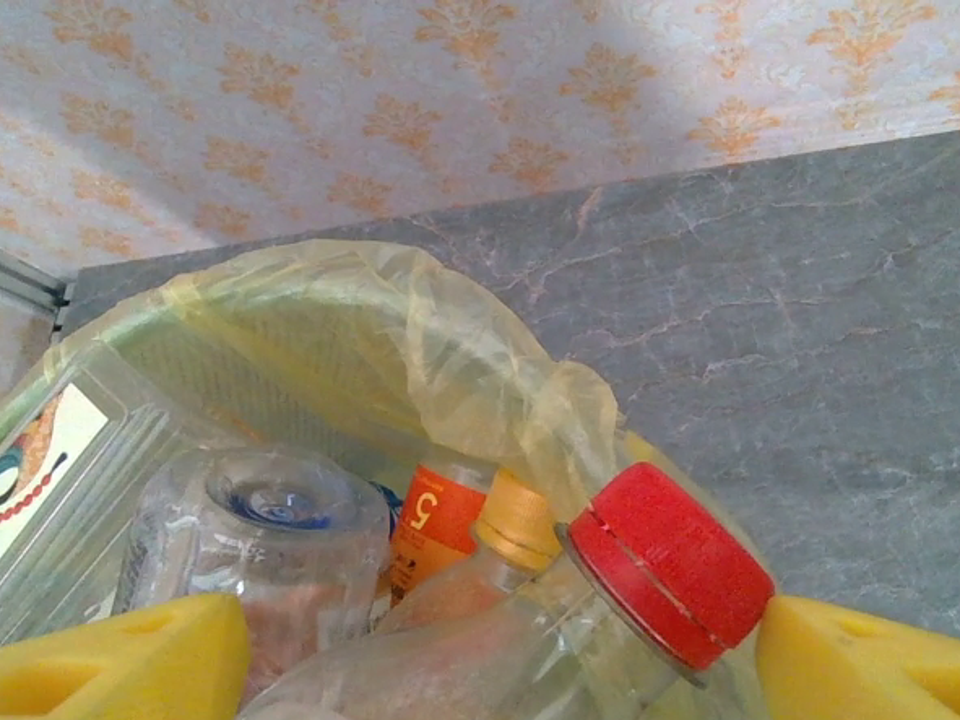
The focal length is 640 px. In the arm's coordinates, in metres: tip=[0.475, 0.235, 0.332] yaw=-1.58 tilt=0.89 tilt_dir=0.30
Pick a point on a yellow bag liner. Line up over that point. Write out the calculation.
Yellow bag liner: pixel (382, 325)
Where the gripper would land: (694, 631)
Gap right in the image ≈ -0.046 m
Gap up in the image ≈ 0.074 m
Image right, in the arm's axes = (cos(yaw), sin(yaw)) = (cos(-1.58), sin(-1.58)) = (-0.009, -1.000)
Image up, in the arm's axes = (-sin(yaw), cos(yaw)) = (1.000, -0.009)
Move = gap right × image right + gap up × image up = -0.046 × (-0.009, -1.000) + 0.074 × (1.000, -0.009) = (0.074, 0.045) m
Goal = tip + move = (0.475, 0.235) + (0.074, 0.045) = (0.549, 0.280) m
Distance to move = √(0.074² + 0.045²) = 0.087 m
Lined up before the move (within 0.02 m)? 0.087 ≥ 0.02, so no
